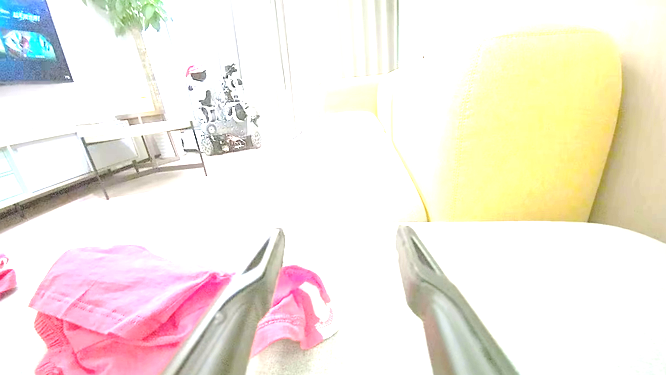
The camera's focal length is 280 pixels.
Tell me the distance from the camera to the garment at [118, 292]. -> ~0.24 m
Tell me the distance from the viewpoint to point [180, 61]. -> ~3.72 m
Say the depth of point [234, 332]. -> ~0.07 m
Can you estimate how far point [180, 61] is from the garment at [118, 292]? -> ~4.28 m
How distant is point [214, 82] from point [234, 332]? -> ~4.27 m
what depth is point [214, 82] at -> ~3.78 m
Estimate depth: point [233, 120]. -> ~3.43 m
